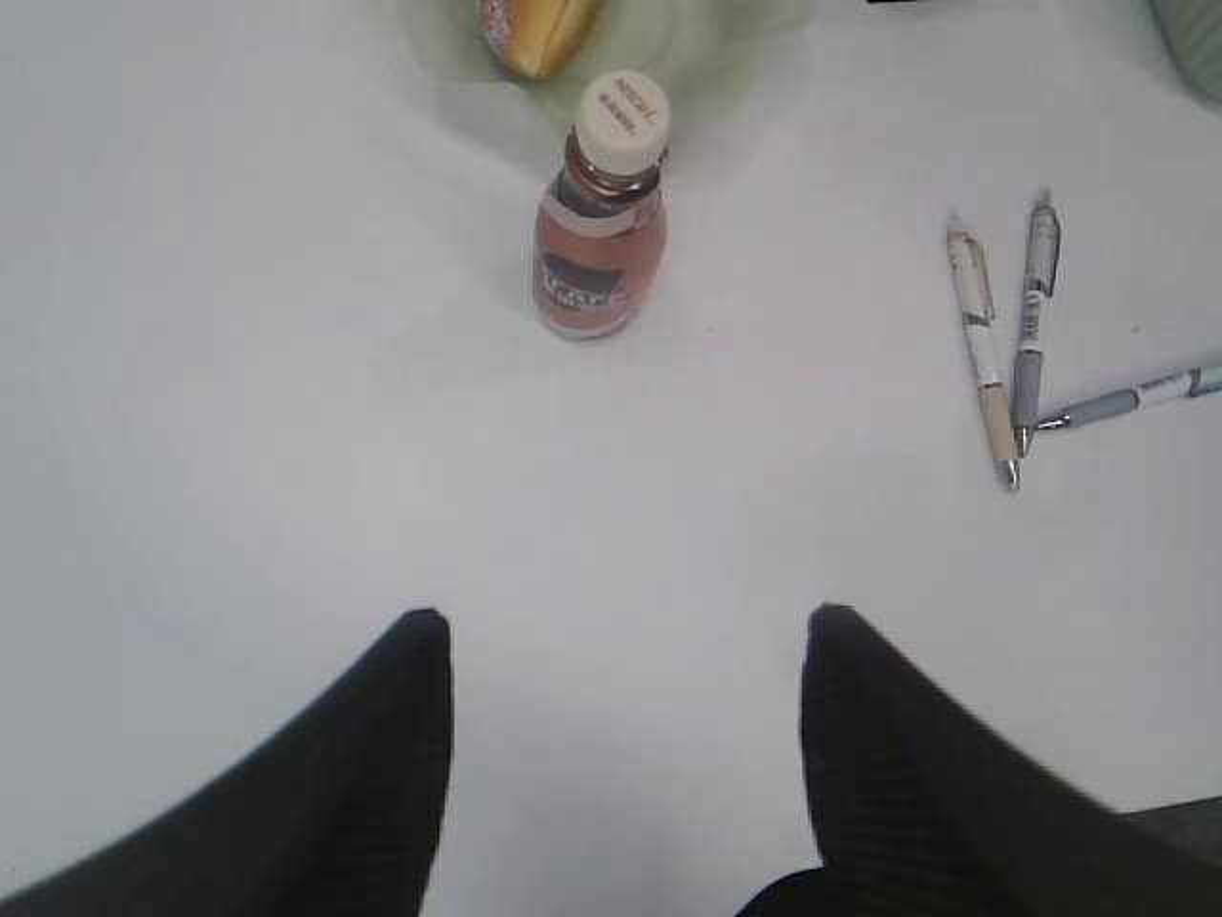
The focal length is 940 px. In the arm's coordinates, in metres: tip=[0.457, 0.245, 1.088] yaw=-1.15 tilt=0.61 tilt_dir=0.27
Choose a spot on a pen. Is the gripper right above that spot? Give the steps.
Pen: at (969, 272)
Spot straight below the gripper: (542, 658)
Offset right in the image ≈ 0.218 m
Offset up in the image ≈ 0.201 m
Image right, in the arm's axes = (cos(yaw), sin(yaw)) = (cos(-1.15), sin(-1.15)) = (0.408, -0.913)
Image up, in the arm's axes = (-sin(yaw), cos(yaw)) = (0.913, 0.408)
Move = offset right * image right + offset up * image up = 0.218 * (0.408, -0.913) + 0.201 * (0.913, 0.408) = (0.272, -0.117) m
Goal = tip + move = (0.457, 0.245) + (0.272, -0.117) = (0.729, 0.128) m
Distance to move = sqrt(0.272^2 + (-0.117)^2) = 0.296 m
Lined up (within 0.02 m)? 0.296 >= 0.02, so no
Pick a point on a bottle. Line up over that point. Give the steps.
Bottle: at (600, 228)
Spot straight below the gripper: (542, 658)
Offset right in the image ≈ 0.014 m
Offset up in the image ≈ 0.165 m
Image right, in the arm's axes = (cos(yaw), sin(yaw)) = (cos(-1.15), sin(-1.15)) = (0.408, -0.913)
Image up, in the arm's axes = (-sin(yaw), cos(yaw)) = (0.913, 0.408)
Move = offset right * image right + offset up * image up = 0.014 * (0.408, -0.913) + 0.165 * (0.913, 0.408) = (0.156, 0.055) m
Goal = tip + move = (0.457, 0.245) + (0.156, 0.055) = (0.613, 0.300) m
Distance to move = sqrt(0.156^2 + 0.055^2) = 0.165 m
Lined up before the move (within 0.02 m)? 0.165 >= 0.02, so no
